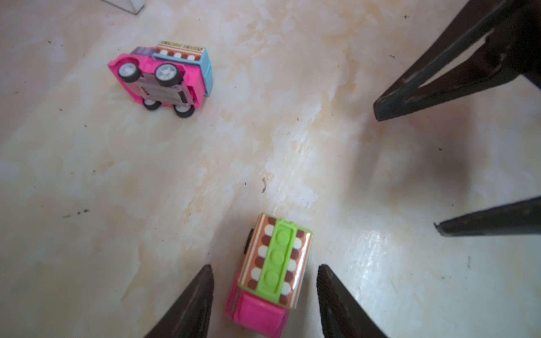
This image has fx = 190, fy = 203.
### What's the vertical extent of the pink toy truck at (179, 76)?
Approx. 2.8 cm.

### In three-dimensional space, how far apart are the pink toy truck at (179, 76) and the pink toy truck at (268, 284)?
Approx. 11.1 cm.

